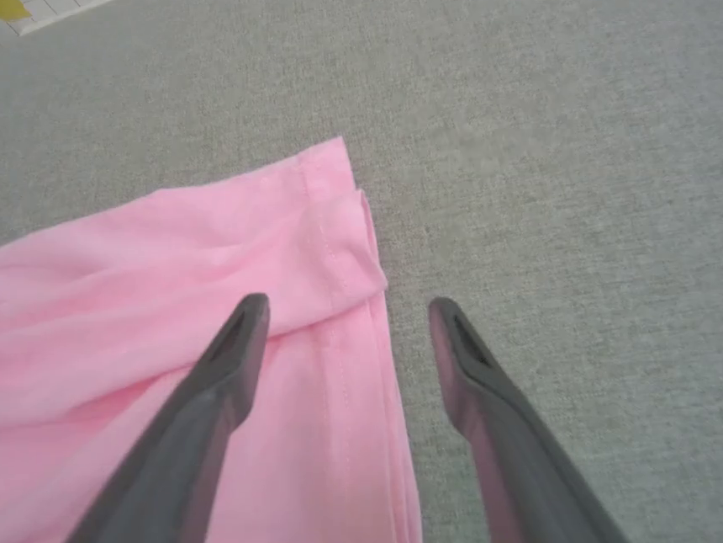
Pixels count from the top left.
Prompt: depth from camera for point (x=340, y=376)
Response: 13.1 cm

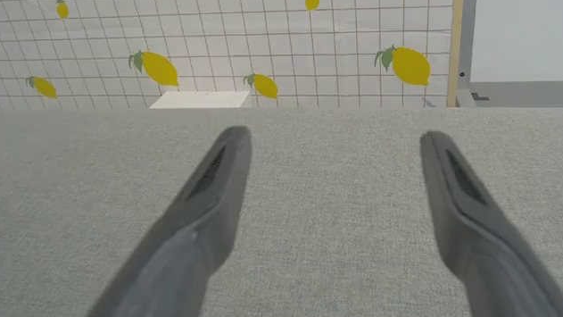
Prompt: depth from camera for point (x=145, y=8)
Response: 98.4 cm

